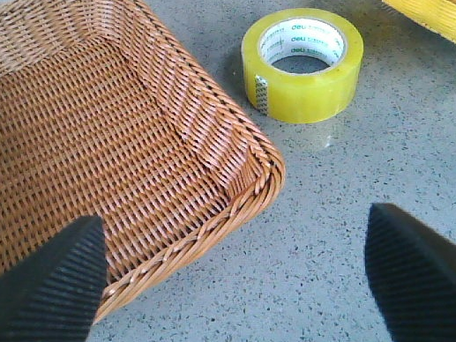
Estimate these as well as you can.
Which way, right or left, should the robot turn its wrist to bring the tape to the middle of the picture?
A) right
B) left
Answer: A
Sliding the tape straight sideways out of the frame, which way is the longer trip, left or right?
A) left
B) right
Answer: A
